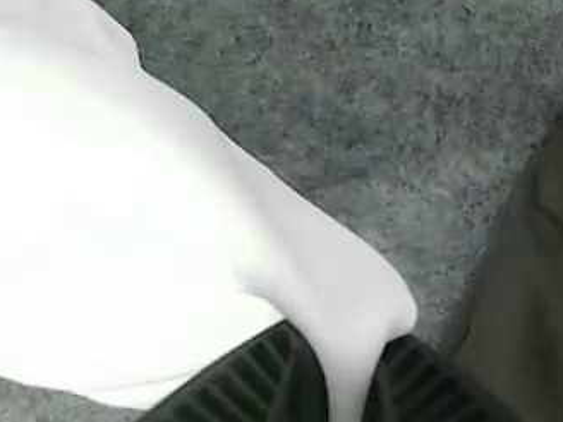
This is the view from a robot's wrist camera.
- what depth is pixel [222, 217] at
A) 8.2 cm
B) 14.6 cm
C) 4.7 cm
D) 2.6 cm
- B) 14.6 cm
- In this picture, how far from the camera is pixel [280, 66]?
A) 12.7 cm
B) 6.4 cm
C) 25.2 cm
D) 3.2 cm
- C) 25.2 cm
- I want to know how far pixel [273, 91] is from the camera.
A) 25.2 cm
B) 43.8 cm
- A) 25.2 cm
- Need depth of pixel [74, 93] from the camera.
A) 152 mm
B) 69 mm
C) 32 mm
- A) 152 mm
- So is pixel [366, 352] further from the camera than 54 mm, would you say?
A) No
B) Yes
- B) Yes
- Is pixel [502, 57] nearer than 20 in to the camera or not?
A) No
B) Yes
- B) Yes
